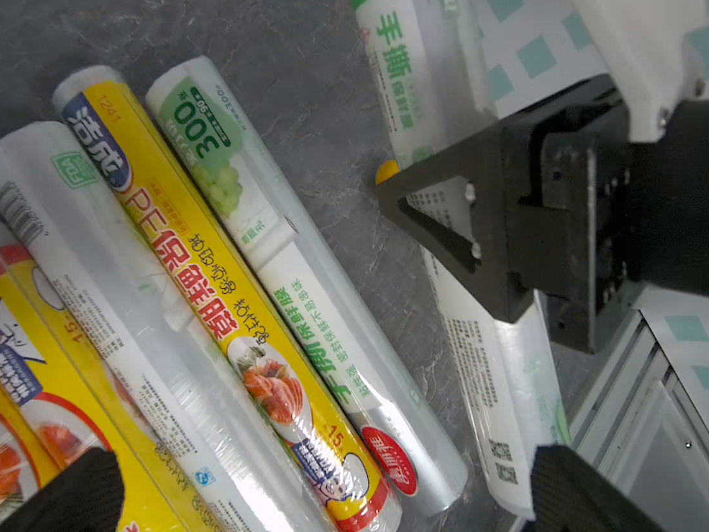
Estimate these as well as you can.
What three-part shift, in the hand's frame, reaches the silvery-white roll at <64, 215>, in mm? Reply in plain English.
=> 123 mm left, 1 mm up and 126 mm forward to reach the silvery-white roll at <64, 215>.
From the fingertips, how far forward (along the gripper axis) is the red logo, in mm? Reply in plain English.
=> About 115 mm.
What lateral offset separates the red logo from the gripper's fingertips, in mm? Reply in plain English.
=> Around 46 mm right.
